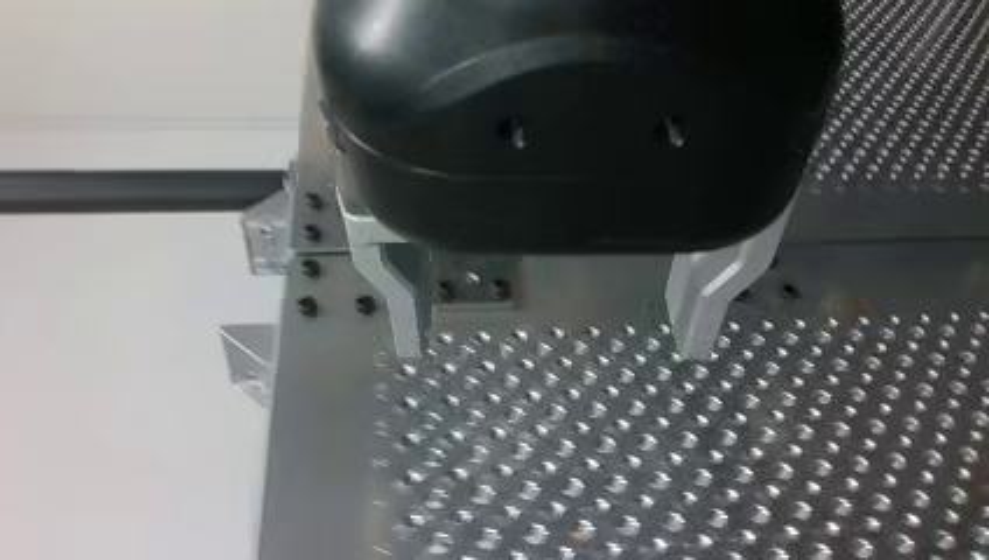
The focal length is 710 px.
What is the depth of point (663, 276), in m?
0.418
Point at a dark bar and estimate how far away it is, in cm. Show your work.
Location: (141, 187)
Edges: (142, 171), (142, 211)
Size in pixels = 211 - 171 = 40 px
Actual size ≈ 2.8 cm
Distance = focal length * actual size / size in pixels = 710 * 2.8 / 40 = 49.7 cm
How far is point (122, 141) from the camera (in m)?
0.509
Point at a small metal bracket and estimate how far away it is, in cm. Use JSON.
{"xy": [271, 229], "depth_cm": 44.1}
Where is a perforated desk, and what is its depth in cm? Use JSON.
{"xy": [700, 465], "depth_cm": 32.7}
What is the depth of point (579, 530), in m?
0.298
